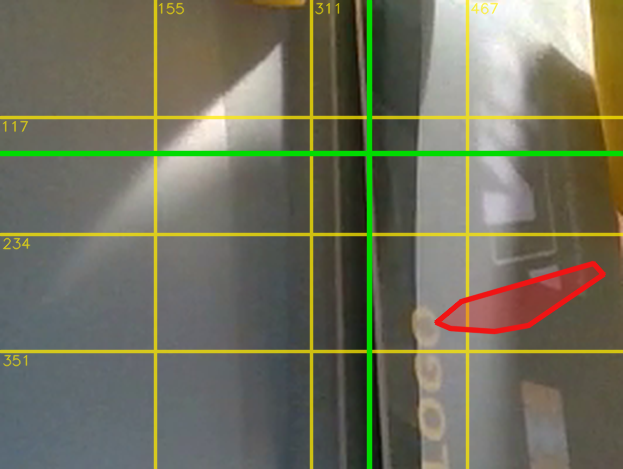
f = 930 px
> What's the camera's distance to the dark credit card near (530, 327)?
Roughly 0.106m.
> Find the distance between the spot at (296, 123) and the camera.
Roughly 0.092m.
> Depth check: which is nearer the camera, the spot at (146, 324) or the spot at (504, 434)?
The spot at (146, 324).
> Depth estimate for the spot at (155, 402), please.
Roughly 0.075m.
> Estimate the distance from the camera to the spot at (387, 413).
Roughly 0.086m.
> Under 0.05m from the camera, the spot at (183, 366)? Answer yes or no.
No.
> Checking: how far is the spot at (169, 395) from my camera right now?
Roughly 0.076m.
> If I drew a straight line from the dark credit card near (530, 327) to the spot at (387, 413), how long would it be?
Roughly 0.028m.
